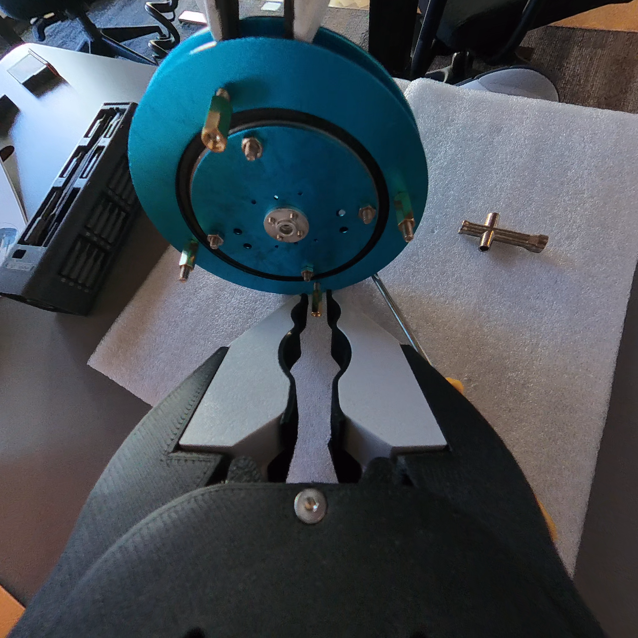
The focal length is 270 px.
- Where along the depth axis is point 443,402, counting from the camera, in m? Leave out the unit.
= 0.074
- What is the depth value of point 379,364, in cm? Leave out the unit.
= 8.7
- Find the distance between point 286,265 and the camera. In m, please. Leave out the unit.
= 0.130
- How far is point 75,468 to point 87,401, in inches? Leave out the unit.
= 1.5
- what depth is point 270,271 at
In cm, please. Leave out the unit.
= 13.3
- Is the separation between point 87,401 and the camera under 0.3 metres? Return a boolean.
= true
